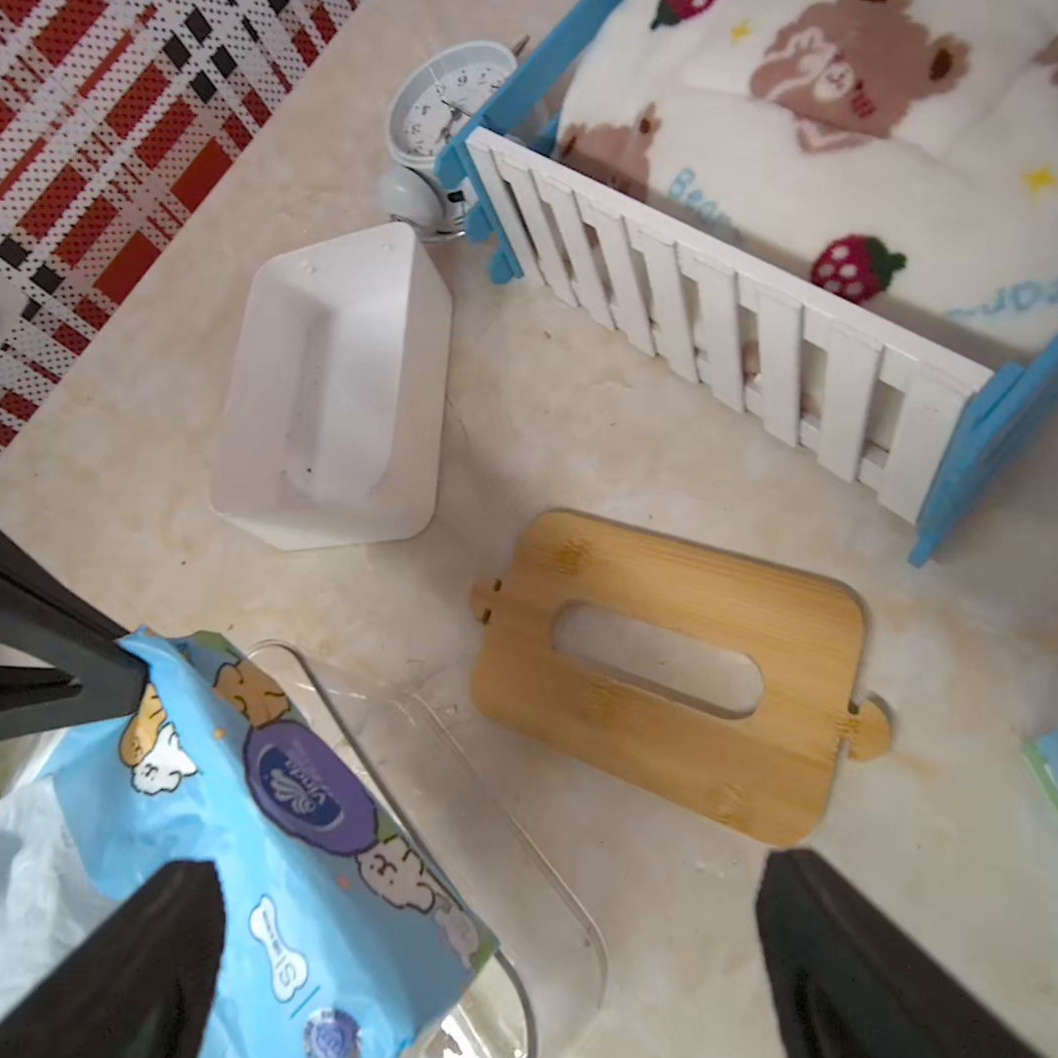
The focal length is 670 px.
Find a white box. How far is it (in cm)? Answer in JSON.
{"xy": [338, 388], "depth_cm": 47.3}
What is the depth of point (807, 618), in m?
0.307
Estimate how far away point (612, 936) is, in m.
0.295
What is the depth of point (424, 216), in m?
0.457
